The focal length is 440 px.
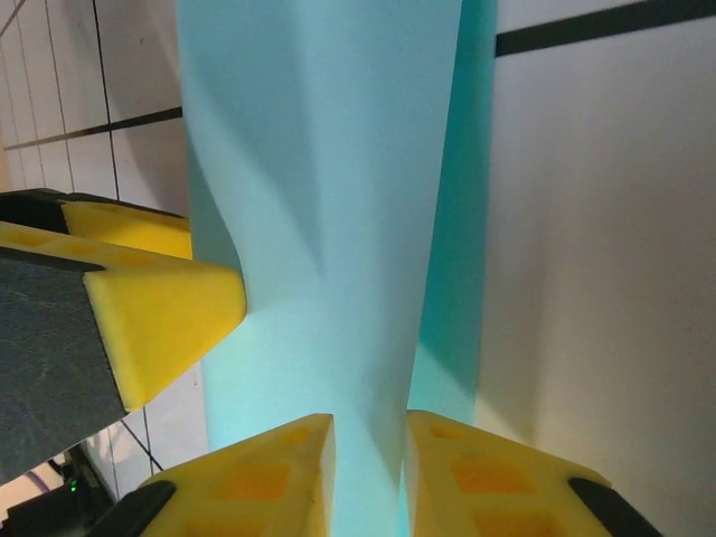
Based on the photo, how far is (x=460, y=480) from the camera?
6.5cm

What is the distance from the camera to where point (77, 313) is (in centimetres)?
9.3

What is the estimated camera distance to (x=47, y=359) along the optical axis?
0.307ft

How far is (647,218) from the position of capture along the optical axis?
0.216 ft

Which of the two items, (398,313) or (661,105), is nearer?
(661,105)

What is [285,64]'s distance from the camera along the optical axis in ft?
0.373

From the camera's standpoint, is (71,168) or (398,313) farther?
(71,168)

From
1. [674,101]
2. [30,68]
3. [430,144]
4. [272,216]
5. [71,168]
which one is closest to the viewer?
[674,101]

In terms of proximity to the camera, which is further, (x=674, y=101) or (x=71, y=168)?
(x=71, y=168)

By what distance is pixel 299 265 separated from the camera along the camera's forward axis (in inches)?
4.80

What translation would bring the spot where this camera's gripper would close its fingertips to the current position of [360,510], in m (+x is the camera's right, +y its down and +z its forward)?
(-0.001, 0.033, 0.032)

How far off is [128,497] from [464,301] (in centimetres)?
6.8

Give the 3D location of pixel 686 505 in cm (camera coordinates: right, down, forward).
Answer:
(5.1, 3.6, 6.9)

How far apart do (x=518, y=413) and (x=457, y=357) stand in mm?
16

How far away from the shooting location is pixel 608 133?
0.068 m

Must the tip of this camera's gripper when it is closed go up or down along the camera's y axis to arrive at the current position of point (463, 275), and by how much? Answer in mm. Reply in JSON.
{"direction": "up", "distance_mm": 34}

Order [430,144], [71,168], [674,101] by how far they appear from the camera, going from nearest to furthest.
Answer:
[674,101]
[430,144]
[71,168]

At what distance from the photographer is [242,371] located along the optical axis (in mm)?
143

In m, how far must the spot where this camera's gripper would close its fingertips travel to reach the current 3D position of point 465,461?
0.028

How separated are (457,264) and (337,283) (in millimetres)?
34

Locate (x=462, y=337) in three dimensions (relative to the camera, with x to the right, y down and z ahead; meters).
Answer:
(0.022, 0.014, 0.094)

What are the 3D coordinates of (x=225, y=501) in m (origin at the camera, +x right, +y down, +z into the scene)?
(-0.018, 0.031, 0.060)

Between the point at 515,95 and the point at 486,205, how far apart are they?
0.020 metres

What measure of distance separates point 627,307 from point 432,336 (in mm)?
40

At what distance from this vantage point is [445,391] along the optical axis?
0.099 meters

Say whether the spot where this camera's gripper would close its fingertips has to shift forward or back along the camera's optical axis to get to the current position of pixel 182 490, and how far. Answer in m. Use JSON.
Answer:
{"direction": "back", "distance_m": 0.030}
